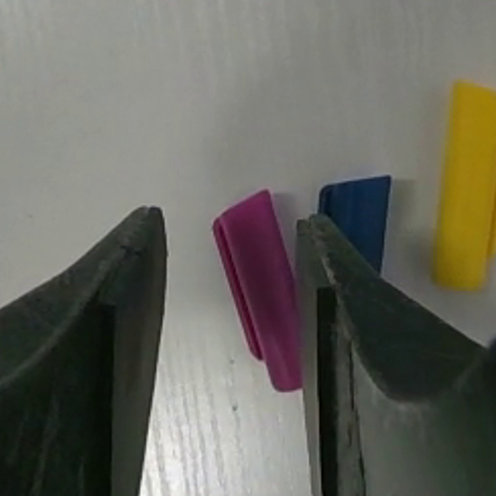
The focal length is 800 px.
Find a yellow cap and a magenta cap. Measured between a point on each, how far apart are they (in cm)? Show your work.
Yellow cap: at (474, 181), depth ~ 16.3 cm
Magenta cap: at (261, 289), depth ~ 16.8 cm
Gap in the image plane ~ 4.9 cm
Depth gap = 16.8 - 16.3 = 0.5 cm
Distance = sqrt(gap in the image plane**2 + depth gap**2) = sqrt(4.9**2 + 0.5**2) = 4.9 cm
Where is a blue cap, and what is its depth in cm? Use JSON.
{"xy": [358, 212], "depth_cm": 16.5}
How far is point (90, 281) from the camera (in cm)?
10.5
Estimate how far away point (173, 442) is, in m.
0.18
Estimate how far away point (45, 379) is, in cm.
7.3
